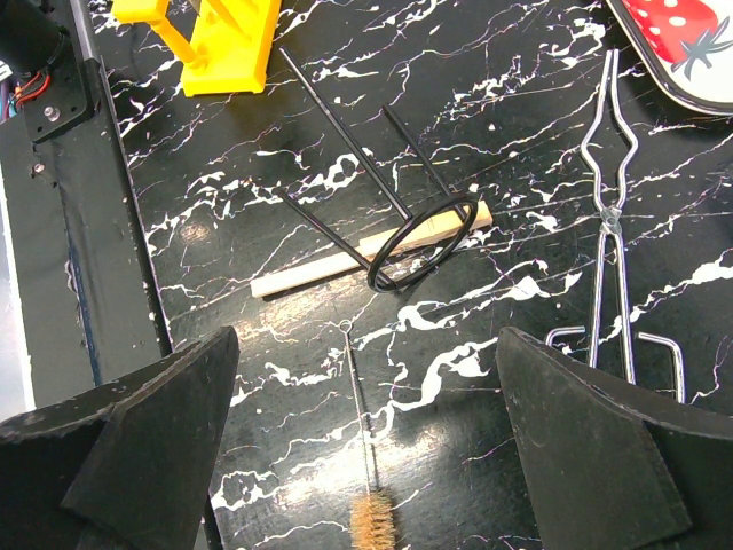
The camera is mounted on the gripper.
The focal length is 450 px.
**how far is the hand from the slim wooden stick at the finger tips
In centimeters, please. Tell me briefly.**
From the end effector fingertips to the slim wooden stick it is 17 cm.

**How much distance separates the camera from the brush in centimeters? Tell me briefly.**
The camera sees the brush at a depth of 26 cm.

